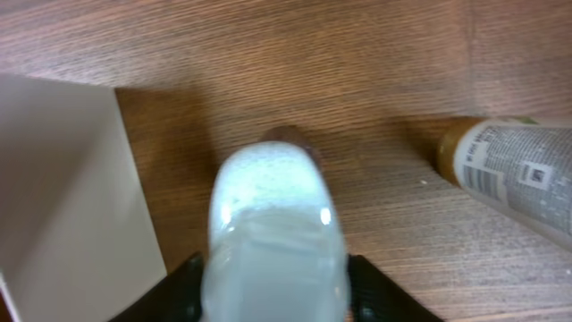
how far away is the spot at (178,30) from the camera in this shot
About 188 mm from the camera.
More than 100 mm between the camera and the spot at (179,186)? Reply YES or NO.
YES.
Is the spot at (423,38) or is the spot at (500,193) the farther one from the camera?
the spot at (423,38)
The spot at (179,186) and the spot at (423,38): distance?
About 188 mm.
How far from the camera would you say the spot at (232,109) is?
It's about 194 mm away.
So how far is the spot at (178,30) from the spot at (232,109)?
About 62 mm.
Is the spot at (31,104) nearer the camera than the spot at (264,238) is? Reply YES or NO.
NO.
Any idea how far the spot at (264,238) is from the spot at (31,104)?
Just about 131 mm.
